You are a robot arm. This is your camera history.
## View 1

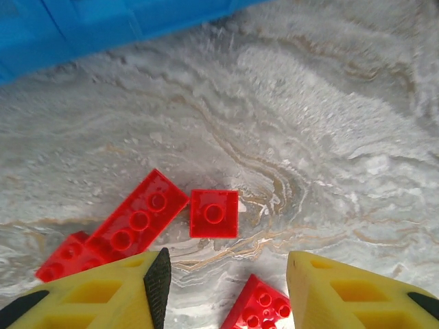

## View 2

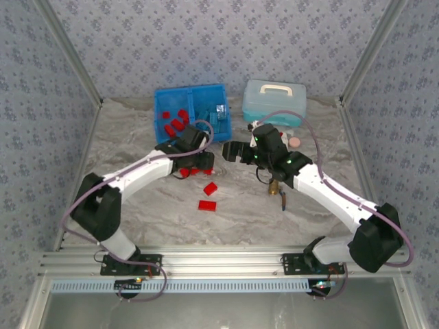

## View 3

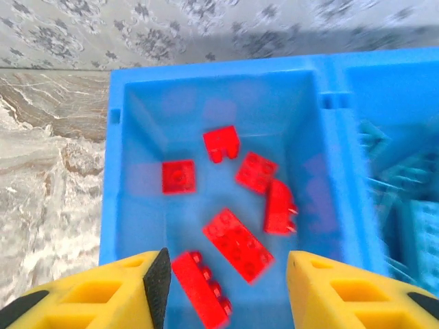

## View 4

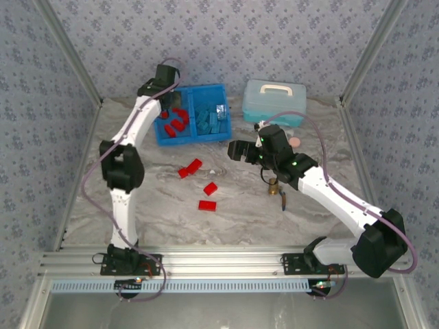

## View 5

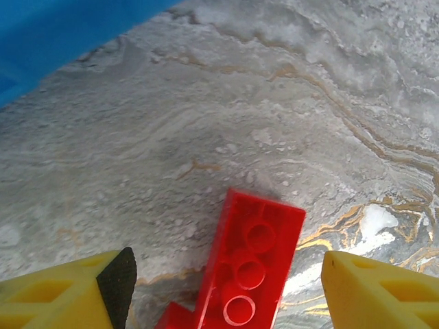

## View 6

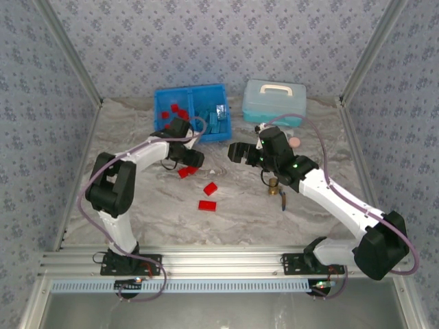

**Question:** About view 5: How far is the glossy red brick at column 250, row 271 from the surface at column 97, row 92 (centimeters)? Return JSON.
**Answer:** {"answer_cm": 10.4}

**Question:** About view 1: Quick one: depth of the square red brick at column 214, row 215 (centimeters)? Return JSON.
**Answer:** {"answer_cm": 18.2}

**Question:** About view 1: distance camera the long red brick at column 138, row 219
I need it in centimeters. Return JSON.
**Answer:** {"answer_cm": 17.4}

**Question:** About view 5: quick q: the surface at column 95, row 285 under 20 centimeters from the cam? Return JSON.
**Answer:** {"answer": true}

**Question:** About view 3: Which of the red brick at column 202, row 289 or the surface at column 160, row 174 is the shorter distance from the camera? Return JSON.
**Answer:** {"answer": "red brick at column 202, row 289"}

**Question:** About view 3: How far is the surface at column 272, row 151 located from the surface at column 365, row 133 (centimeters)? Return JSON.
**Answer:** {"answer_cm": 9.1}

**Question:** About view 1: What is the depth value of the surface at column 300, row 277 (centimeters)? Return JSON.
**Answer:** {"answer_cm": 7.7}

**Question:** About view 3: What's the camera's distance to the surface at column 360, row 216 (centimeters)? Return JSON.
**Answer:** {"answer_cm": 15.5}

